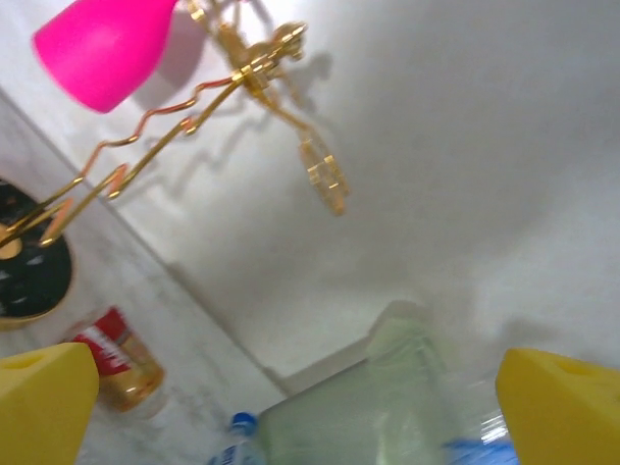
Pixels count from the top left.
What is the fingertip distance to the red-and-gold labelled bottle?
Answer: approximately 326 mm
